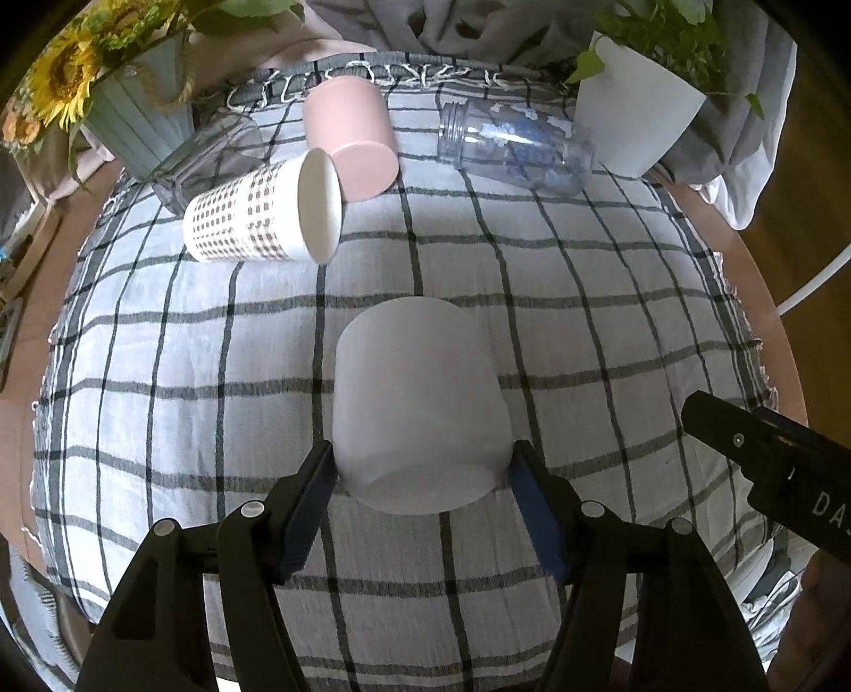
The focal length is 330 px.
After exchanging the positions of the plain white cup near (420,438) and the pink cup near (347,118), would the camera see the pink cup near (347,118) as the nearer of the two?
Options: yes | no
yes
Which statement about distance from the camera is false: the plain white cup near (420,438) is nearer or the pink cup near (347,118) is nearer?
Options: the pink cup is nearer | the plain white cup is nearer
the pink cup is nearer
